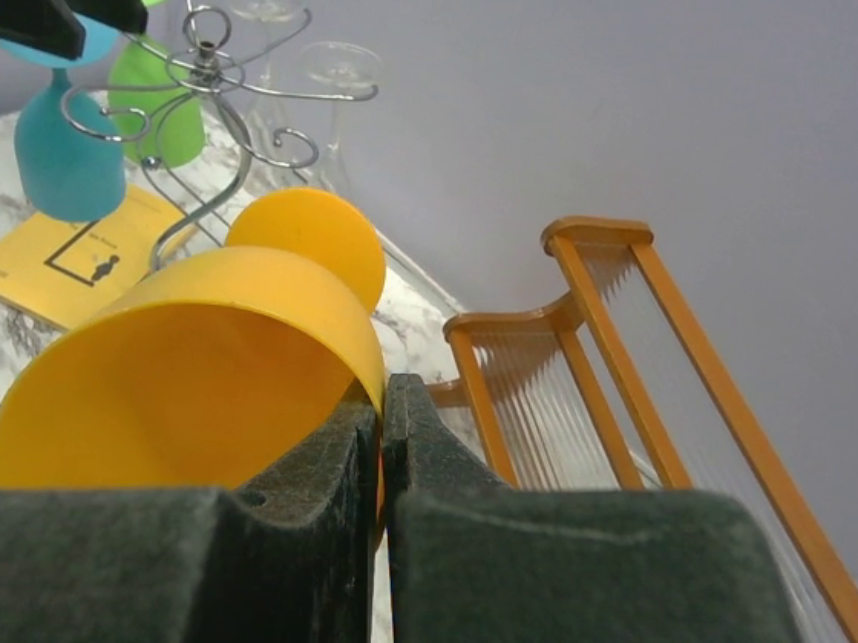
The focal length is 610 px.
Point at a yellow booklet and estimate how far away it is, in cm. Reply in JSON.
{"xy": [52, 268], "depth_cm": 65.2}
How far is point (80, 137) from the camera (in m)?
0.458
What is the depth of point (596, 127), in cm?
61.0
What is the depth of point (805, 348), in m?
0.589
